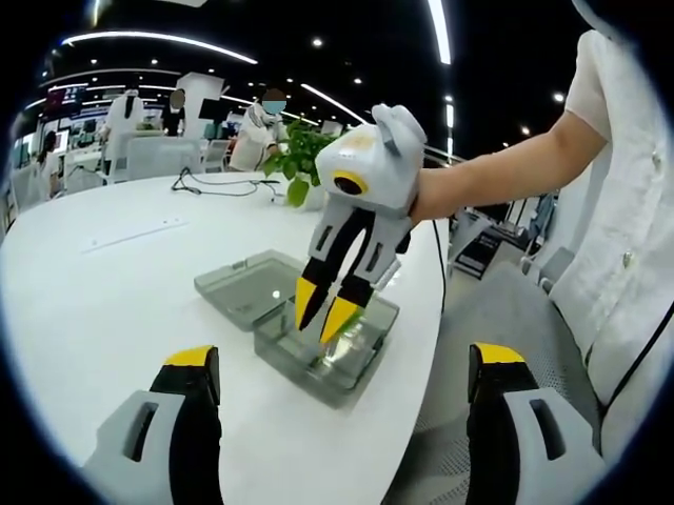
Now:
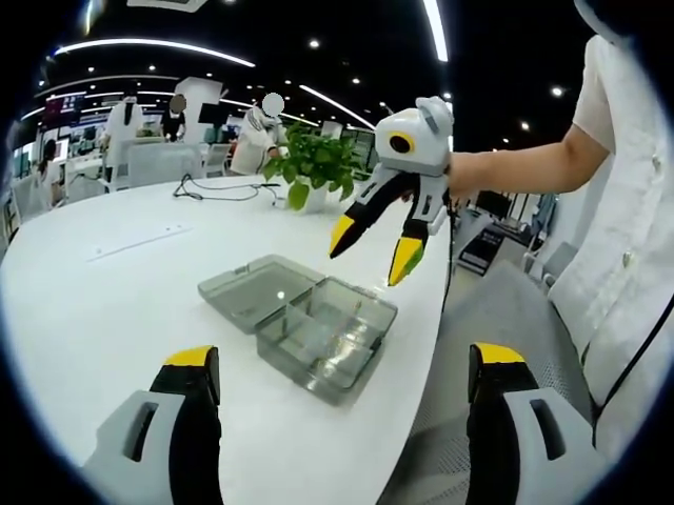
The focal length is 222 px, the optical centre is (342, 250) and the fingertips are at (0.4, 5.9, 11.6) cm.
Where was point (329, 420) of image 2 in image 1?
[329, 422]
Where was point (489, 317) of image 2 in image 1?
[487, 319]
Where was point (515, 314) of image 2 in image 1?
[513, 316]
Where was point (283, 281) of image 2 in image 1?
[282, 277]
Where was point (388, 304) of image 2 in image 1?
[389, 303]
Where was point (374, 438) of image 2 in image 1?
[376, 440]
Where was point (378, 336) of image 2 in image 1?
[380, 335]
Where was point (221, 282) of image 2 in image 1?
[218, 277]
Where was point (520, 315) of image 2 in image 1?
[518, 317]
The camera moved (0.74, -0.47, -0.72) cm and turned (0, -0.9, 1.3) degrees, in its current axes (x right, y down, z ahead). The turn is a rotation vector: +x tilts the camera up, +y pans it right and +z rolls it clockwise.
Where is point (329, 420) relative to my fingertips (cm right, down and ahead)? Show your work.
Same point in image 1: (329, 422)
Lens distortion: too large to triangulate
Estimated depth ≈ 17.2 cm
Right of the camera ≈ -1.3 cm
Down from the camera ≈ 16.8 cm
From the fingertips = (right, down, depth) − fingertips = (-1.3, 16.8, 17.2) − (0.4, 5.9, 11.6) = (-1.7, 10.9, 5.6) cm
Between the fingers? no
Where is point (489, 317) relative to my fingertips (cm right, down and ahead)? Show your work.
Same point in image 1: (487, 319)
Lens distortion: too large to triangulate
Estimated depth ≈ 27.0 cm
Right of the camera ≈ 22.1 cm
Down from the camera ≈ 10.0 cm
From the fingertips = (right, down, depth) − fingertips = (22.1, 10.0, 27.0) − (0.4, 5.9, 11.6) = (21.7, 4.1, 15.4) cm
Between the fingers? no
